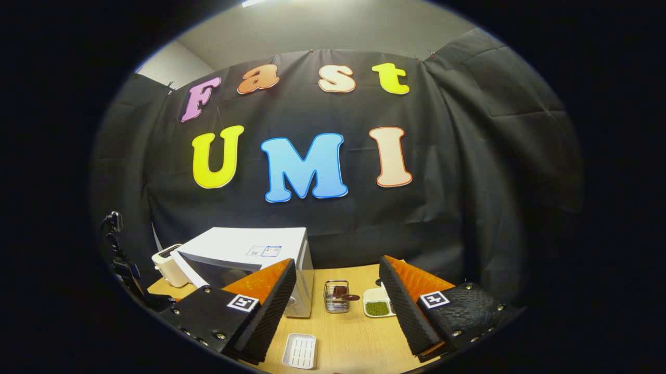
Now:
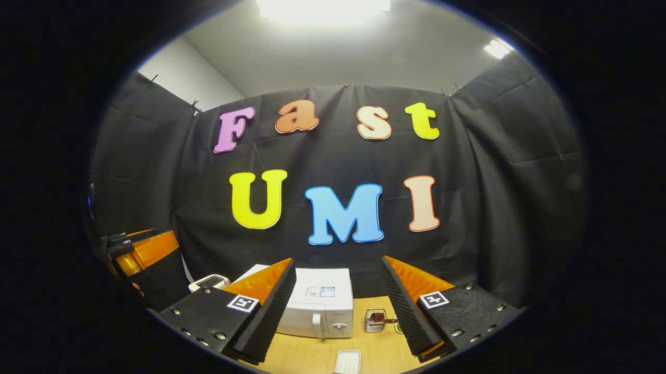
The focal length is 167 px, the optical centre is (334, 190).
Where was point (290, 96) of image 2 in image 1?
[256, 64]
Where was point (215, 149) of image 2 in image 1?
[182, 119]
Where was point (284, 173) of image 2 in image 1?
[241, 128]
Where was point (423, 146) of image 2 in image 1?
[391, 100]
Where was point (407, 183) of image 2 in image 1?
[373, 133]
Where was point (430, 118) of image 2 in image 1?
[399, 76]
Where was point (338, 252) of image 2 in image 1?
[297, 210]
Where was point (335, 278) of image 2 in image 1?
[288, 239]
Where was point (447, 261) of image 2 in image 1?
[425, 225]
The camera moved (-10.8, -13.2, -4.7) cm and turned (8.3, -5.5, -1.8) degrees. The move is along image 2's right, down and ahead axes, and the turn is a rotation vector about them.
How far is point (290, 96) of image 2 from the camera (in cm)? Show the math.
In image 1: (256, 64)
Lens distortion: too large to triangulate
Depth ≈ 78.0 cm
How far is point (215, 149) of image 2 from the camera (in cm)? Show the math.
In image 1: (182, 119)
Lens distortion: too large to triangulate
Depth ≈ 72.1 cm
